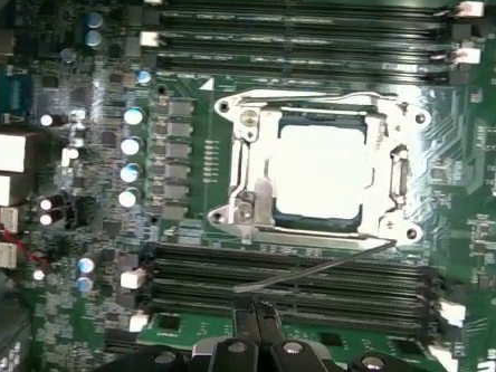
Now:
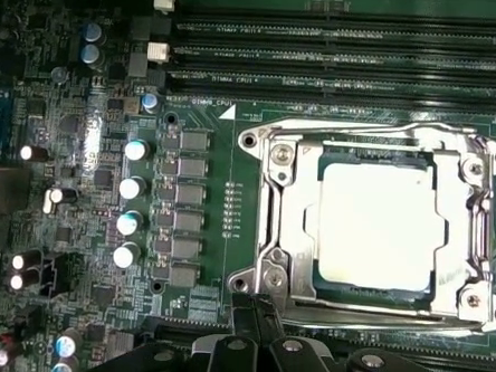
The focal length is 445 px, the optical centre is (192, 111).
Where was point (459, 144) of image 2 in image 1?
[386, 108]
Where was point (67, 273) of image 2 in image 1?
[83, 212]
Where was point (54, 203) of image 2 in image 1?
[71, 159]
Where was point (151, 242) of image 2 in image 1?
[148, 187]
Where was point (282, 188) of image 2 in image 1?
[249, 143]
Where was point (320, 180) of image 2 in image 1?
[279, 137]
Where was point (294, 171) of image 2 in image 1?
[258, 131]
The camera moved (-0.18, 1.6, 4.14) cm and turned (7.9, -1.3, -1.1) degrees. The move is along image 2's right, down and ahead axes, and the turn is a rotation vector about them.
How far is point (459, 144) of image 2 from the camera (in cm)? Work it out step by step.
In image 1: (386, 108)
Lens distortion: small
Without the rotation = (386, 108) rotated by (-7.9, 1.3, 1.1) degrees = (399, 174)
Disparity in x = 399 - 459 = -60 px
Pixels from centre = 399 - 192 = 207 px
Depth = (focal length × move right - pixels from centre × move ahead) / disparity = (445 × (-0.18) - 207 × 4.14) / (-60) = (-80.1 - 856.98) / (-60) = -937.08 / (-60) = 15.6 cm
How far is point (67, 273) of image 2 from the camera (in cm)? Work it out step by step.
In image 1: (83, 212)
Lens distortion: small
Without the rotation = (83, 212) rotated by (-7.9, 1.3, 1.1) degrees = (87, 276)
Disparity in x = 87 - 67 = 20 px
Pixels from centre = 87 - 192 = -105 px
Depth = (focal length × move right - pixels from centre × move ahead) / disparity = (445 × (-0.18) - (-105) × 4.14) / 20 = (-80.1 - (-434.7)) / 20 = 354.6 / 20 = 17.7 cm
